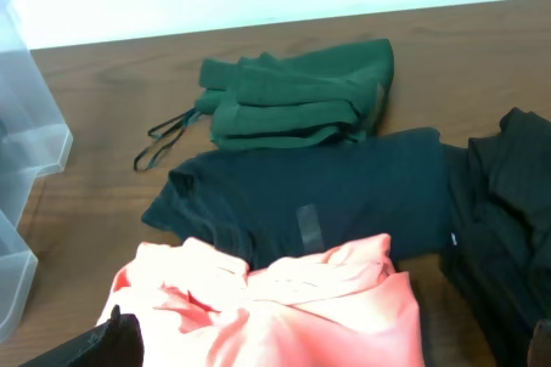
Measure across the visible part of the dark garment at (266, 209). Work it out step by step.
Actual size ≈ 21.6 cm
Edge pixels: (146, 222), (446, 190)
Apparent size = √((446 - 146)² + (222 - 190)²) = 302 px
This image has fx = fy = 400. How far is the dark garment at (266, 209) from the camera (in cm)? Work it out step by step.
Distance = focal length · actual size / apparent size = 400 · 21.6 / 302 = 28.6 cm
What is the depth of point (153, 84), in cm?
46.0
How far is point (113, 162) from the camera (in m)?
0.36
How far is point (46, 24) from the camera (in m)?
0.54
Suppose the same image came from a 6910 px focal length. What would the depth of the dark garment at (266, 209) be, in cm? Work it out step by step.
Distance = focal length · actual size / apparent size = 6910 · 21.6 / 302 = 494.2 cm
